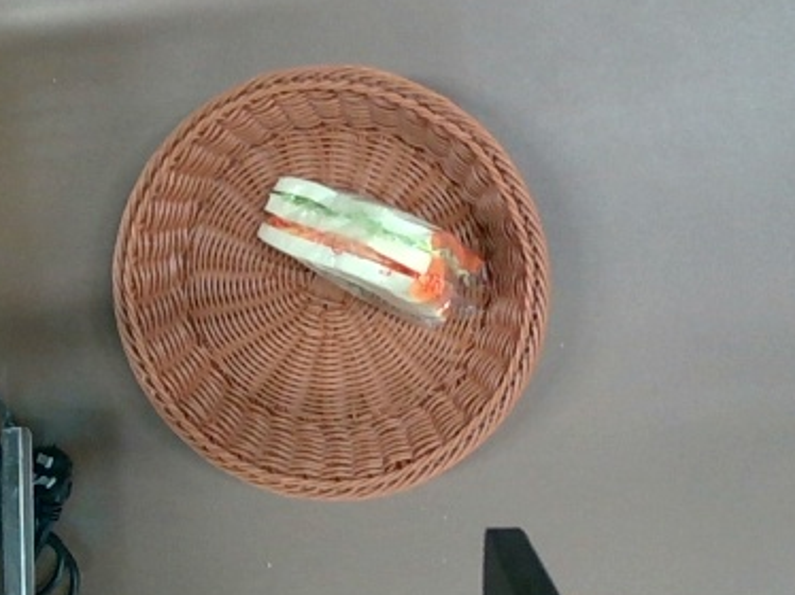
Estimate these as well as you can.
Distance of the round reddish-brown basket at (315, 460) from the lens?
0.587 metres.
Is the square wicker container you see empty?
The wicker container is round rather than square, and it isn't empty, since it holds a wrapped item.
Width across the round reddish-brown basket at (315, 460), please.
0.291 metres.
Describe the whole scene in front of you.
You are looking down at a plain greyish-brown surface with a woven basket on it, and a sandwich in clear wrapping lies inside. Black cables and a grey edge of some object show at the lower left, and a dark shape pokes in at the bottom.
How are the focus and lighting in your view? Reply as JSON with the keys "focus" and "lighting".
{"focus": "slightly soft", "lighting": "fairly dim but even enough to see the main objects"}
